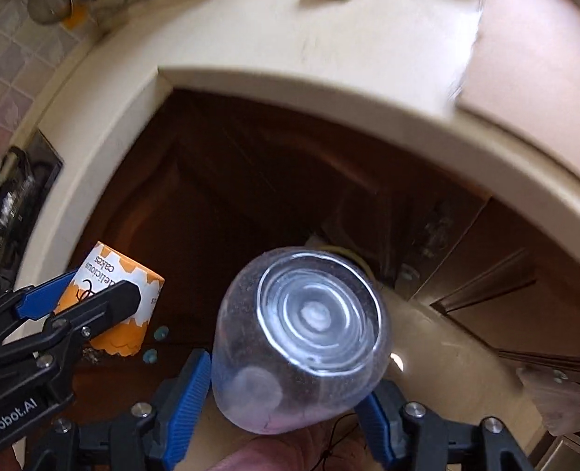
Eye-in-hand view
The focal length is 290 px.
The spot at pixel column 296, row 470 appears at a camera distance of 40.9cm.
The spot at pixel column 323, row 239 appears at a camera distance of 85.8cm.
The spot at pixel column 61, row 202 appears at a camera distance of 24.4cm.
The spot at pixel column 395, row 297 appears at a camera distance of 77.8cm.
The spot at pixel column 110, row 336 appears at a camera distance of 12.6cm.
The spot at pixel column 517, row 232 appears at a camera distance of 16.3cm.
